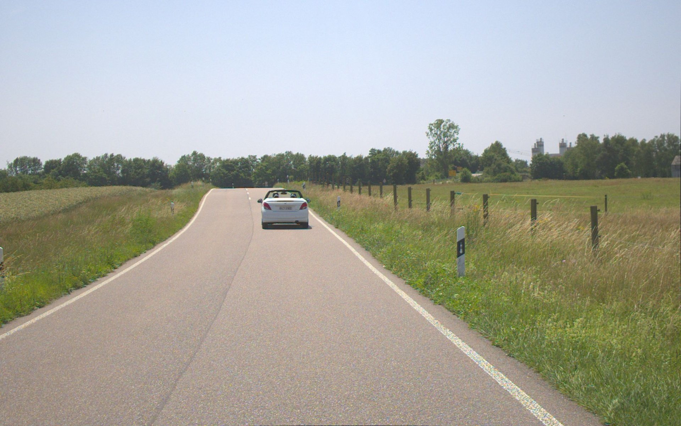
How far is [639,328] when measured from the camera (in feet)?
41.2

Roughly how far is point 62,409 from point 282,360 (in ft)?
8.79

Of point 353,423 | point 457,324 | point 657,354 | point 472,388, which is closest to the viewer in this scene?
point 353,423

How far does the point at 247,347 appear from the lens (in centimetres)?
1228

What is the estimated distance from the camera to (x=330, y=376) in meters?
10.3

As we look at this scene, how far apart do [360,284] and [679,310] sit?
8.01 meters

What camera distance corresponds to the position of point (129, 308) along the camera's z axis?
1746 cm

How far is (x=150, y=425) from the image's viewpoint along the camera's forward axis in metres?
8.22

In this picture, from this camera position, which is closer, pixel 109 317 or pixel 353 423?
pixel 353 423

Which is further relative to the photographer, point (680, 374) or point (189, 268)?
point (189, 268)

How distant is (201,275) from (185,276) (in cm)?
47

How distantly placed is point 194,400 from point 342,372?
6.02 feet

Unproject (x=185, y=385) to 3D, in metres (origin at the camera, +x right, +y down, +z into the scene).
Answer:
(-1.23, 1.41, 9.79)

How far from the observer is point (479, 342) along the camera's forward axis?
12745 millimetres

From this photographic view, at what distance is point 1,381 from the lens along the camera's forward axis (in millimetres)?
10903

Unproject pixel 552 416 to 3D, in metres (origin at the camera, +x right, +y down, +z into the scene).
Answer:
(1.48, 1.43, 8.40)

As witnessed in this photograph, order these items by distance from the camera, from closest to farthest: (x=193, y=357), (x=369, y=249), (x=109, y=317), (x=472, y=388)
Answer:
(x=472, y=388) → (x=193, y=357) → (x=109, y=317) → (x=369, y=249)

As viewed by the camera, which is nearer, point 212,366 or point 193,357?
point 212,366

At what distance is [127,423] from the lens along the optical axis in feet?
27.1

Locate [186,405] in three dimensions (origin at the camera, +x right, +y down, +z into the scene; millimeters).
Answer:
(-1114, 1425, 8885)

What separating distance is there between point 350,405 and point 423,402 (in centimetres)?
54

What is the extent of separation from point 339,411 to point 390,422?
52 centimetres

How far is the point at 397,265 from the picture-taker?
2485 centimetres
